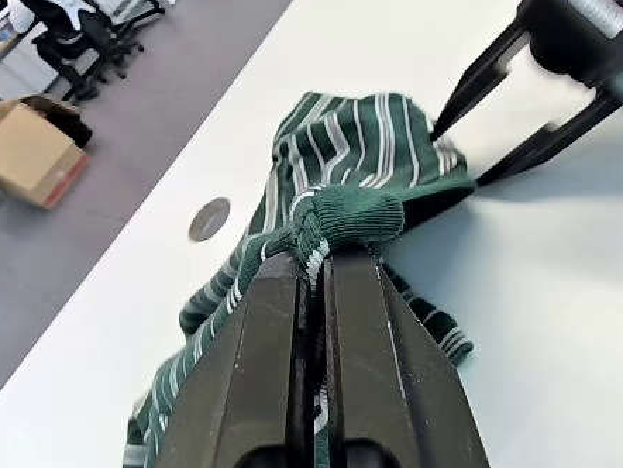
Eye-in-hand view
- camera-to-spot at pixel (499,379) distance (cm): 21.5
- viewer distance to the spot at pixel (391,227) (cm): 9.8
- the spot at pixel (245,168) depth from viewpoint (cm): 44.1
- depth difference (the spot at pixel (460,224) farther than the spot at pixel (284,308)) (cm): 20.1
- direct distance the spot at pixel (391,227)–the spot at pixel (89,300) (cm): 44.9
